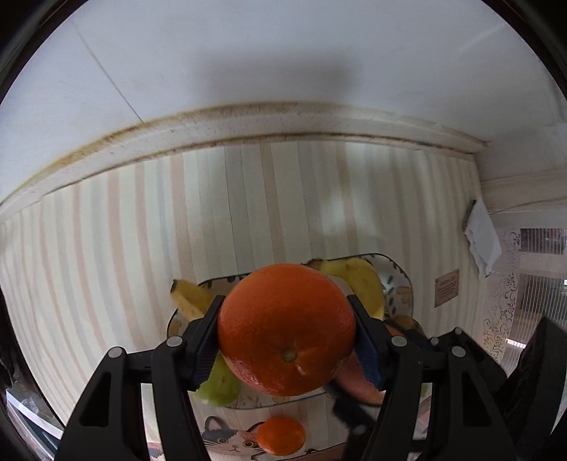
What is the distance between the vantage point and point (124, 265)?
0.18 m

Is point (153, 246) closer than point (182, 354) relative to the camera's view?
No

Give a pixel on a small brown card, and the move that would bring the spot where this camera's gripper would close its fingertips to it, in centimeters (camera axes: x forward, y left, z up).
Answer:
(447,287), offset (15.0, -26.7, -4.3)

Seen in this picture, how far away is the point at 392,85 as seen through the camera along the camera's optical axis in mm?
144

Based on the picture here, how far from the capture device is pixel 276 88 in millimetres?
148

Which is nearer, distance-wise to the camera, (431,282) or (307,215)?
(307,215)

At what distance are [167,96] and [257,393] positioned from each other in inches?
11.81

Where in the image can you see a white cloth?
(482, 241)

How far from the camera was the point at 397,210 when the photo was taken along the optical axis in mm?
252

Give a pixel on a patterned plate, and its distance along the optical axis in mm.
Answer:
[400,280], 226 mm

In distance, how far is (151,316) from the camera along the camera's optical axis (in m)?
0.19

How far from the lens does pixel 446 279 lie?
0.28 meters

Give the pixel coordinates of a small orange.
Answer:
(281, 435)

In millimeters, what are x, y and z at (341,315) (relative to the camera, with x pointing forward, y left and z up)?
(86, -24, -32)

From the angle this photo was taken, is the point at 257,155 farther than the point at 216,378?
Yes

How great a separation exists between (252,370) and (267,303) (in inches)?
1.18

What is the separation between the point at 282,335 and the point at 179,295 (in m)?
0.10

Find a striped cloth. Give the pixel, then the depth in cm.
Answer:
(142, 248), 19.0 cm

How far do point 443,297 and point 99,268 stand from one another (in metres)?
0.48

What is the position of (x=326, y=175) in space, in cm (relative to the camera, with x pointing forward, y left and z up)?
(23.0, -4.5, 7.2)

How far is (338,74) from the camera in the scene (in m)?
0.13

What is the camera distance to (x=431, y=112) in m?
0.19
